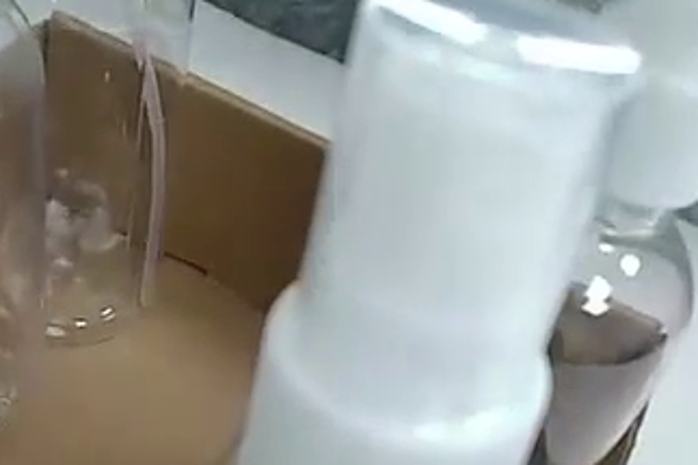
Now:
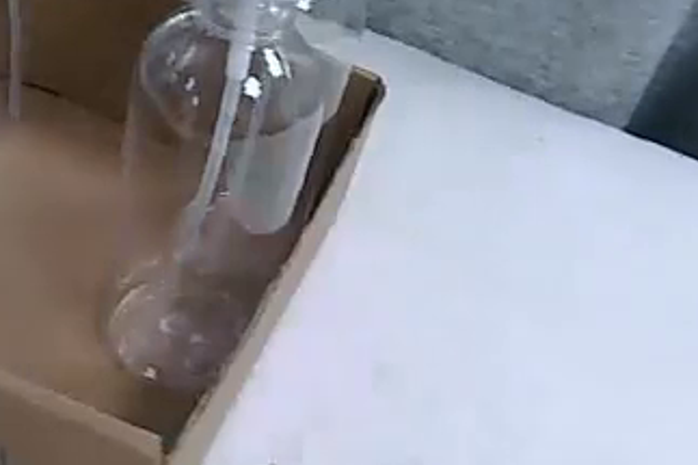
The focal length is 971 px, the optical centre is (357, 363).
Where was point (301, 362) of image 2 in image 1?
out of view
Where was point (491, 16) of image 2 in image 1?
out of view
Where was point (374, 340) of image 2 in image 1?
out of view
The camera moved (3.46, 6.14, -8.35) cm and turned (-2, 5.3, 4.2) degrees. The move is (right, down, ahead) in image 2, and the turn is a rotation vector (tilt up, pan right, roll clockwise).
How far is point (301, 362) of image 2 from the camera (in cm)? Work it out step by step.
Match in image 1: out of view, so can't triangulate
Depth ≈ 28.5 cm
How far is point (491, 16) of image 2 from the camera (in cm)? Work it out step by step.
Match in image 1: out of view, so can't triangulate
Depth ≈ 37.7 cm
